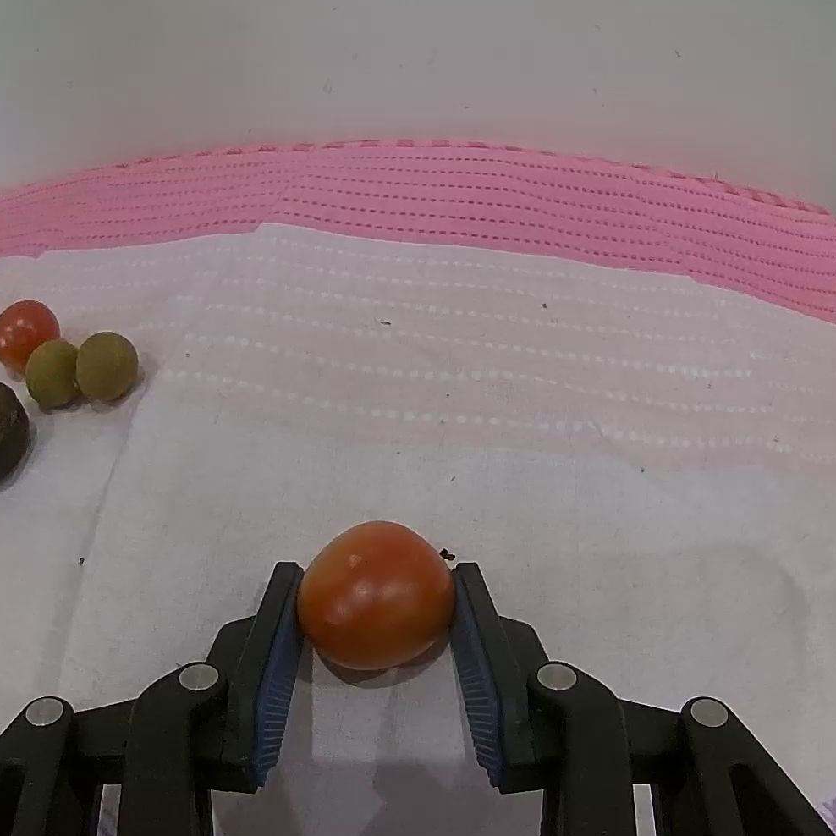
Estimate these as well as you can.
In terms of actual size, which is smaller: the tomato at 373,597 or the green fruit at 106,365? the green fruit
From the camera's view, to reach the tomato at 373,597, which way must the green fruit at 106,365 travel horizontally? right
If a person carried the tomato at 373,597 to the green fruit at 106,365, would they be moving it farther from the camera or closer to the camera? farther
